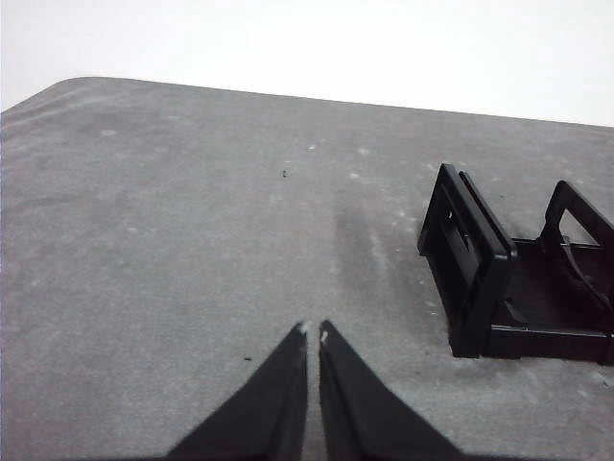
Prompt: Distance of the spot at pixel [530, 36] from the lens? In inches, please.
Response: 25.3

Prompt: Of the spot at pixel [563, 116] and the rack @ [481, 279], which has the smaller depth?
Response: rack @ [481, 279]

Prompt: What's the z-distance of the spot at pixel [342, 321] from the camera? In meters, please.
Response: 0.291

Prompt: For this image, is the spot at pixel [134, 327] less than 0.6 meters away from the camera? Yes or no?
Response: Yes.

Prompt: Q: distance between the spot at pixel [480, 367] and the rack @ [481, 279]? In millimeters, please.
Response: 60

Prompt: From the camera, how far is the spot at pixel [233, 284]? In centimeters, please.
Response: 31.0

